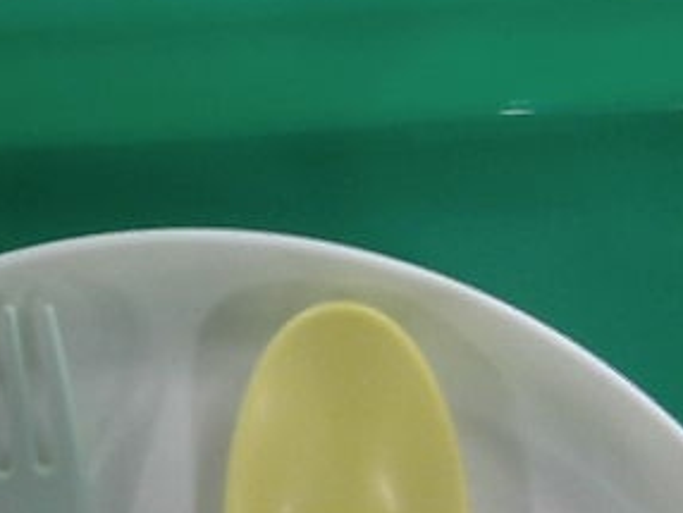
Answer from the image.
Estimate depth: the point at (476,323).
A) 100 millimetres B) 159 millimetres C) 253 millimetres
B
Range to the point at (493,452)?
A) 88 millimetres B) 315 millimetres C) 167 millimetres
C
Length of the straight line joining the point at (581,125) and the point at (292,447)?
A) 69 millimetres B) 24 millimetres C) 41 millimetres D) 14 millimetres
A
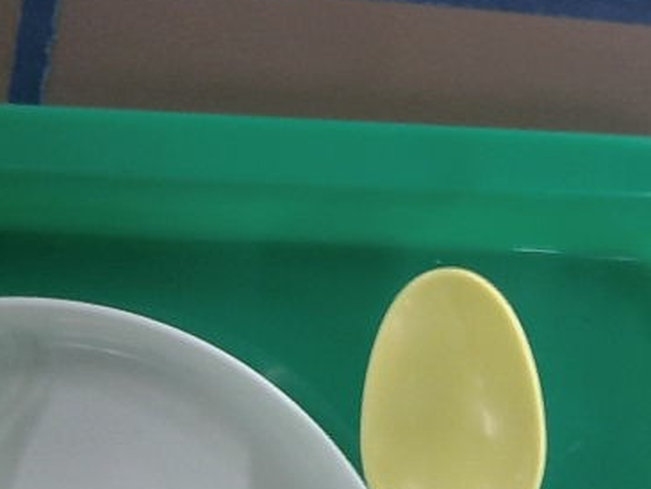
Estimate depth: the point at (131,245).
A) 148 millimetres B) 213 millimetres
B
Range to the point at (635,455)?
A) 361 millimetres B) 115 millimetres C) 203 millimetres
C
Length of the straight line joining the point at (512,82) and the point at (131,245)?
A) 106 millimetres B) 69 millimetres
A
